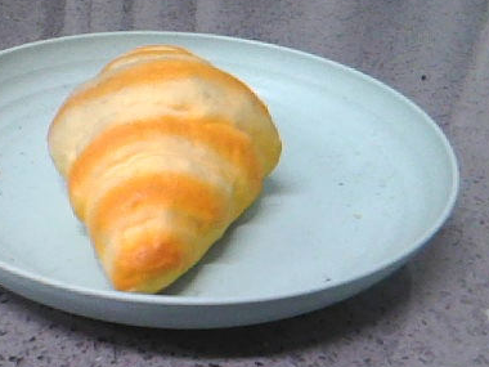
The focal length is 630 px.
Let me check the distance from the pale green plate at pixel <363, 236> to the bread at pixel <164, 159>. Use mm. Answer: 78
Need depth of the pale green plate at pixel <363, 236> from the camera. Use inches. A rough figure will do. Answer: 9
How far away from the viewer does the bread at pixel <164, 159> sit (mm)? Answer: 196
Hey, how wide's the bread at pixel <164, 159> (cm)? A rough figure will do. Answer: 7
